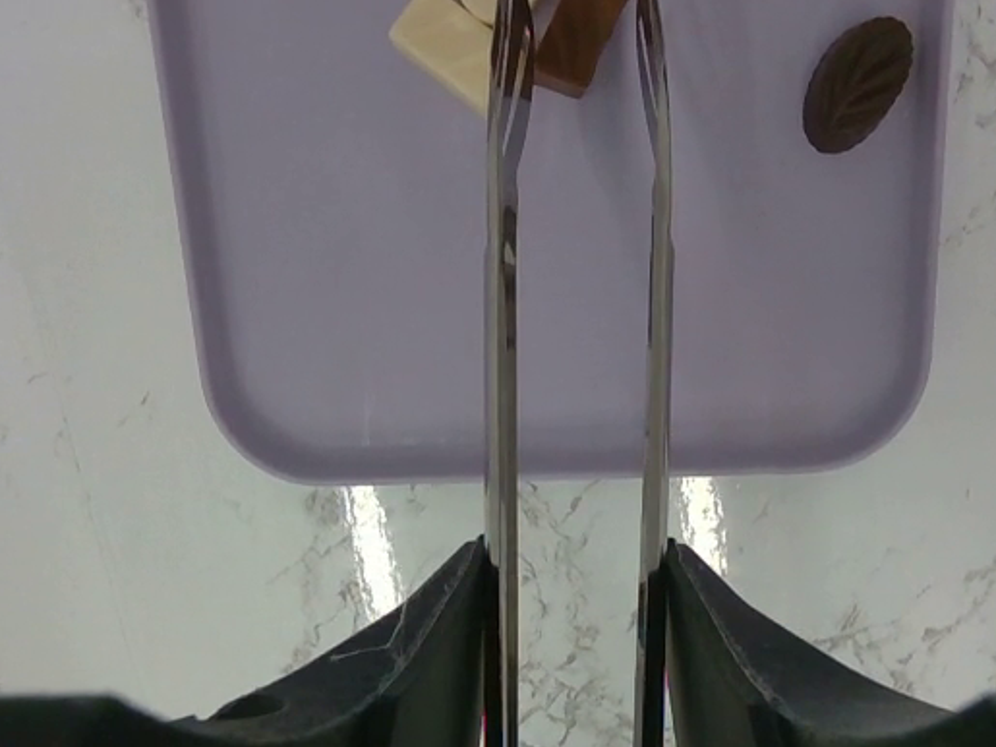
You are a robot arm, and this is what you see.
If air were blown at the lilac tray at (331, 167) from the photo's middle outward, which way would the lilac tray at (331, 167) be pushed, right or left?

left

For the lilac tray at (331, 167) to come early in a sideways sweep across the picture, which side should the sweep start on, left or right?

left

